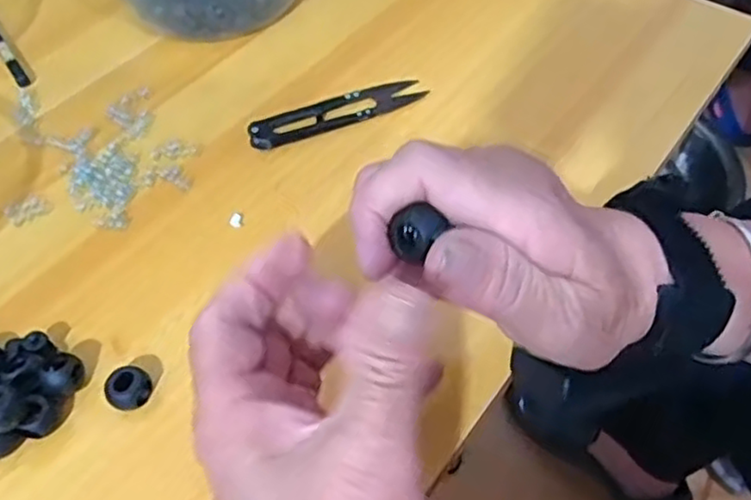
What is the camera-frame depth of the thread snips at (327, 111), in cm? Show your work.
Opposite edges: (249, 143), (425, 90)
True size across the line of sight ≈ 10.0 cm
Size in pixels = √((425 - 249)² + (143 - 90)²) = 184 px
Focal length ≈ 690 px
Distance from the camera = focal length × true size / size in pixels = 690 × 10.0 / 184 = 37.5 cm
